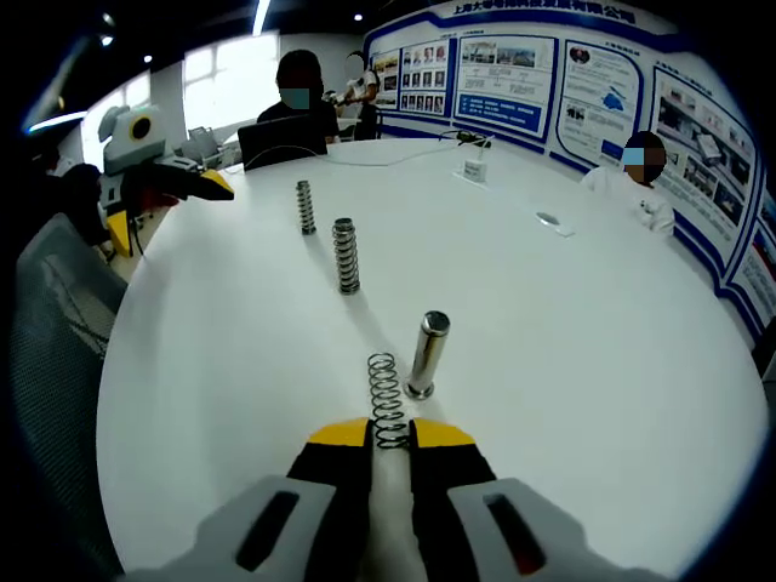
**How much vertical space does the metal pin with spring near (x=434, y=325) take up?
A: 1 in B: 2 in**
B

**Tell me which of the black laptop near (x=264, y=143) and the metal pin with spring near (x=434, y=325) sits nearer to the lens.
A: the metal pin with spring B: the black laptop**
A

